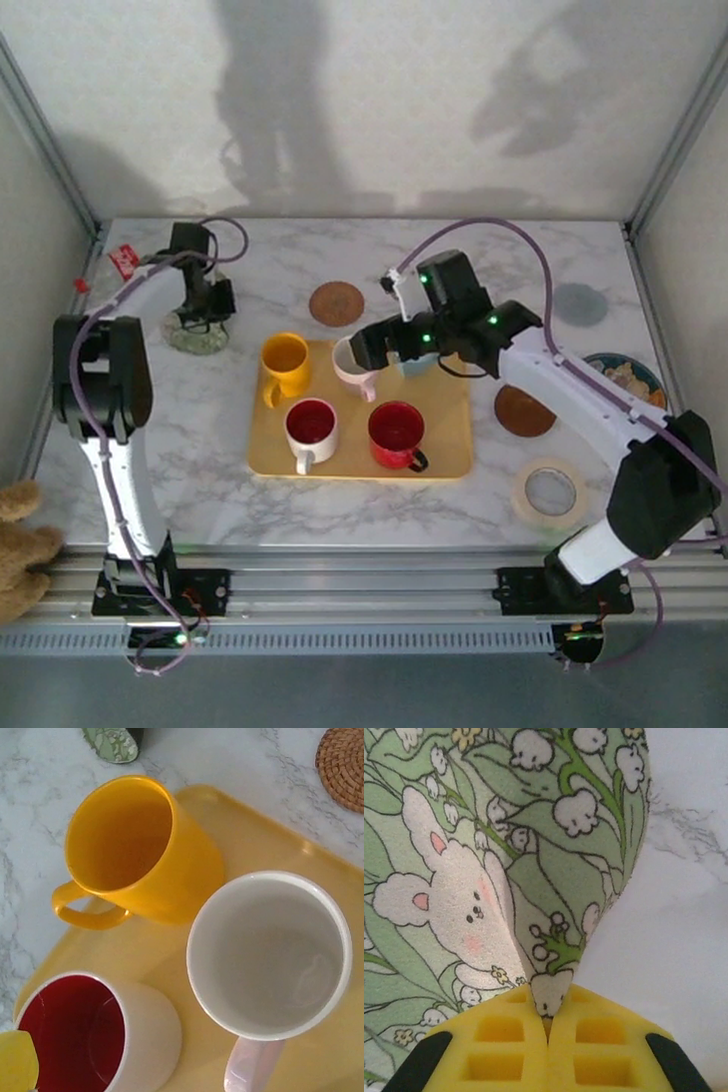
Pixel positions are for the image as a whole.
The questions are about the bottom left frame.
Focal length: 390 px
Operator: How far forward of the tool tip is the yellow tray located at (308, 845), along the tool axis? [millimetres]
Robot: 219 millimetres or so.
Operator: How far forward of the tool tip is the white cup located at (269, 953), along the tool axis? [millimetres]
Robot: 168 millimetres or so.
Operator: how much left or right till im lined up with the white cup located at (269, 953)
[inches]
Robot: Probably 1.1 inches to the right.
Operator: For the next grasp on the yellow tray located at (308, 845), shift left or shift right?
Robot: The yellow tray located at (308, 845)? right.
